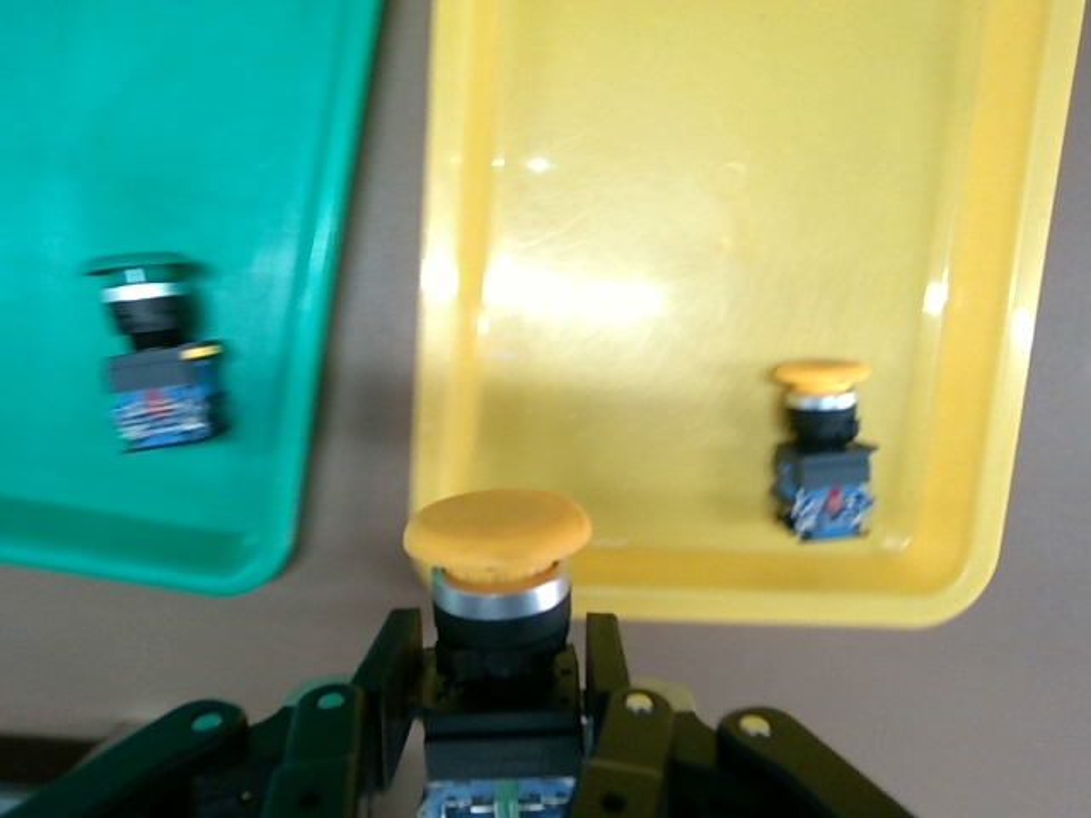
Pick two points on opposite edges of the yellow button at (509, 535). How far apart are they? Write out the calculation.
Actual size ≈ 4.0 cm
Edge pixels: (406, 547), (591, 526)
Apparent size = √((591 - 406)² + (547 - 526)²) = 186 px
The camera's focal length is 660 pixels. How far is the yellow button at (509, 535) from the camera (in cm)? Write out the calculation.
Distance = focal length · actual size / apparent size = 660 · 4.0 / 186 = 14.2 cm
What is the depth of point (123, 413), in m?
0.263
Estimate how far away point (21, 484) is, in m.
0.290
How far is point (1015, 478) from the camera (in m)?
0.324
